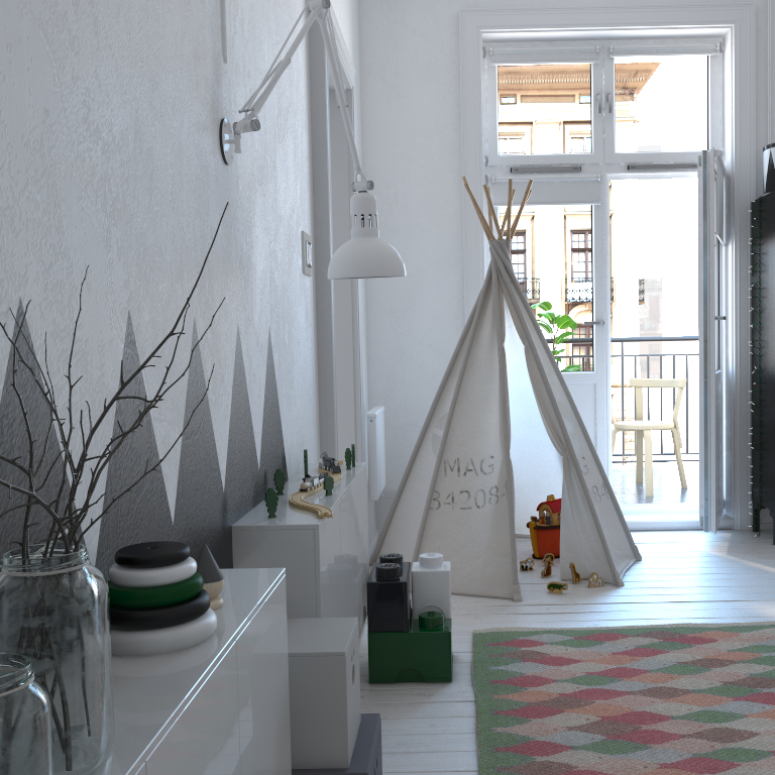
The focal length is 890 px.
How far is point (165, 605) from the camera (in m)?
1.089
